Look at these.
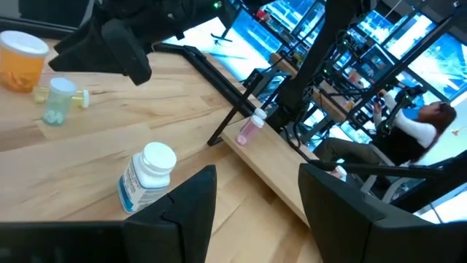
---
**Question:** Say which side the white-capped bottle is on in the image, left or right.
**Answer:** Left

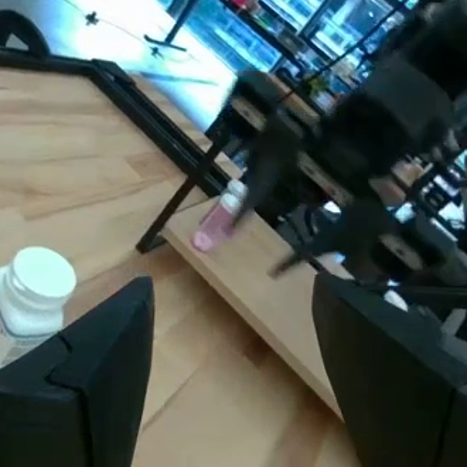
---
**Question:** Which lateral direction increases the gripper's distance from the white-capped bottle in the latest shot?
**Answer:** Right

